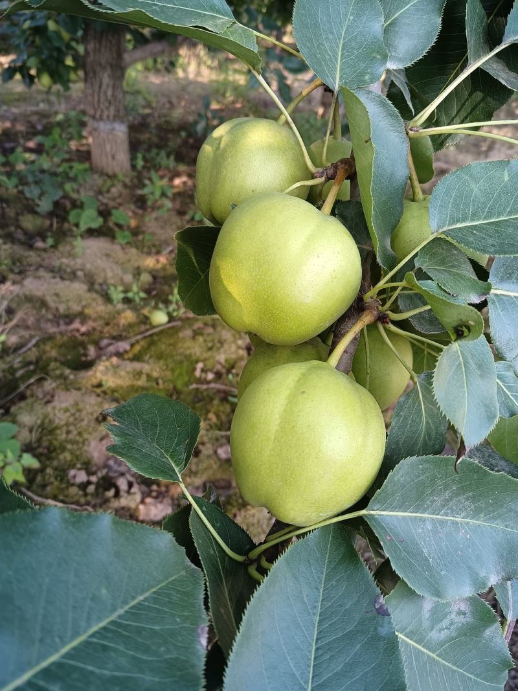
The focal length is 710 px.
How wide is the brown twig @ column 52, row 501 from the gripper's point of view? In m, please.

0.008

When you look at this picture and think about how far things are from the camera, which would you say is nearer, the brown twig @ column 52, row 501 or the unripe pear @ column 306, row 442?

unripe pear

I need the length of the pear cluster @ column 287, row 322. In m, please.

0.180

0.03 m of clearance, enough for the unripe pear @ column 306, row 442? True or false?

false

